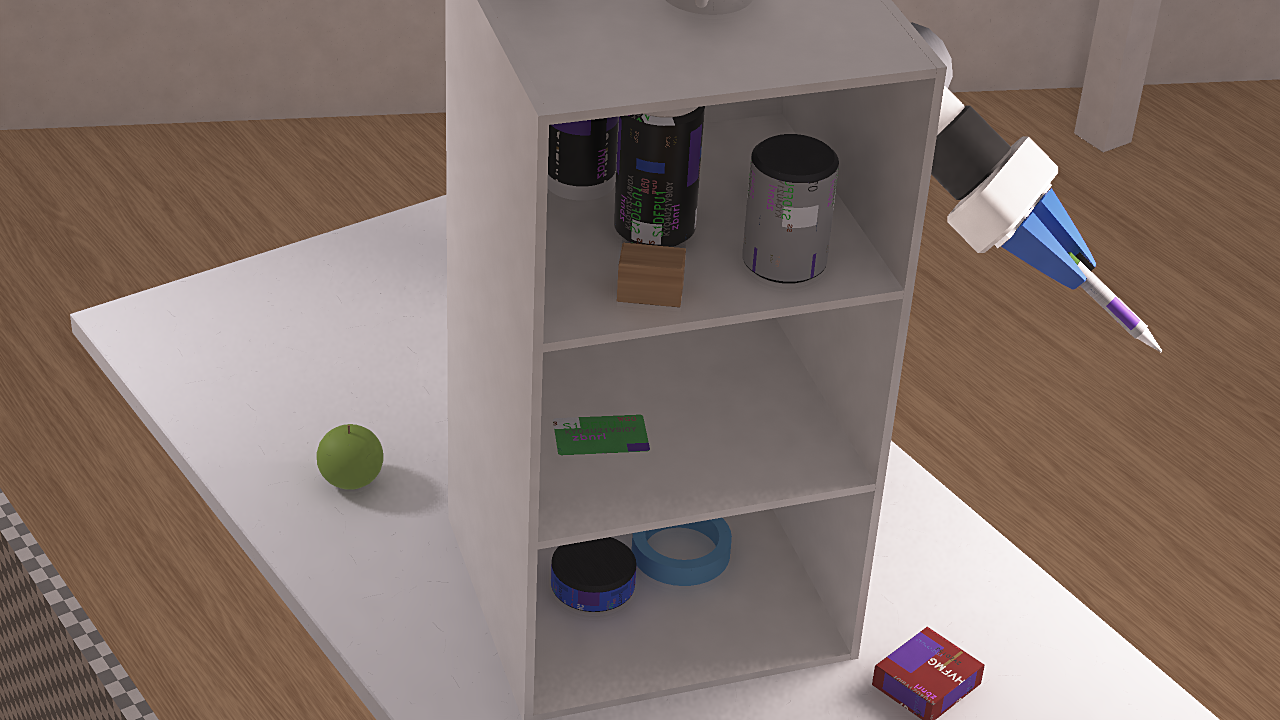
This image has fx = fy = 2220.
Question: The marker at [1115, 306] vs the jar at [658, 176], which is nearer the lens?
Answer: It looks like the jar is nearer.

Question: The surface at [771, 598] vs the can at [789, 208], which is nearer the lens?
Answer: It looks like the can at [789, 208] is nearer.

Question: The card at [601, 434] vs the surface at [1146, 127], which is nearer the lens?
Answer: It looks like the card at [601, 434] is nearer.

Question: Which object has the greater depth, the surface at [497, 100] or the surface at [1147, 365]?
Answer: The surface at [1147, 365], by depth.

